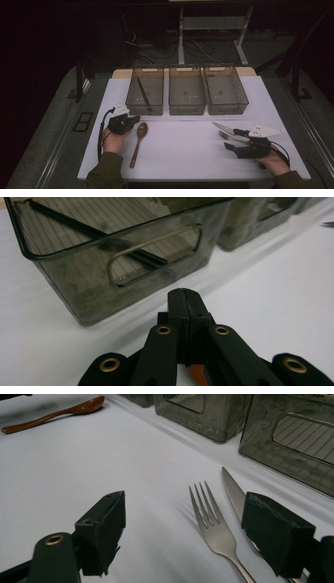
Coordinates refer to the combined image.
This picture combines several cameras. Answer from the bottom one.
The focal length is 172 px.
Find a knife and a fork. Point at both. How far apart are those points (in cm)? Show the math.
Knife: pixel (232, 490), depth ≈ 17.1 cm
Fork: pixel (214, 526), depth ≈ 14.6 cm
Gap in the image plane ≈ 4.0 cm
Depth gap = 17.1 - 14.6 = 2.5 cm
Straight-line distance = √(gap in the image plane² + depth gap²) = √(4.0² + 2.5²) = 4.7 cm
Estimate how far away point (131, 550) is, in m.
0.139
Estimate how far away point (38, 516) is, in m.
0.172
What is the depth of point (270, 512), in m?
0.075
